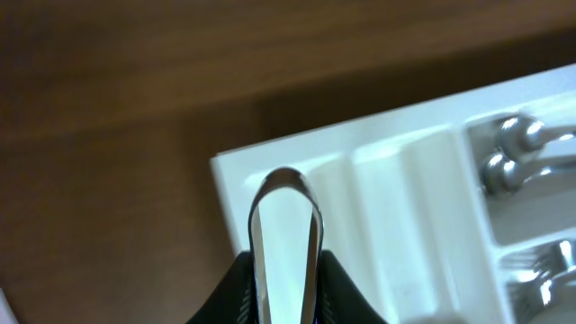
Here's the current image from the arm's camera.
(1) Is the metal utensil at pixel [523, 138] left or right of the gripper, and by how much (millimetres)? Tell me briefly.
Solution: Roughly 194 millimeters to the right for the metal utensil at pixel [523, 138].
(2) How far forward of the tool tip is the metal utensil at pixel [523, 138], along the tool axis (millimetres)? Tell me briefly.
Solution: About 154 millimeters.
